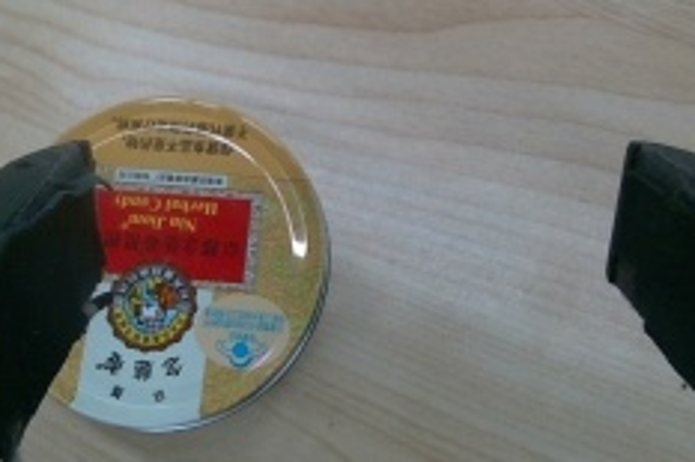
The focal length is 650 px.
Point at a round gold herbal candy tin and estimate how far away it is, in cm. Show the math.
Position in the image: (210, 296)
Endpoints: (185, 426), (201, 102)
Apparent size = √((201 - 185)² + (426 - 102)²) = 324 px
Real size ≈ 6.7 cm
Depth = focal length · real size / apparent size = 650 · 6.7 / 324 = 13.4 cm
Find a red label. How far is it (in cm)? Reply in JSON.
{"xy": [186, 231], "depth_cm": 13.6}
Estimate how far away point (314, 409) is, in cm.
14.4
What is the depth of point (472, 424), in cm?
14.2
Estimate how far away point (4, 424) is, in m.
0.069
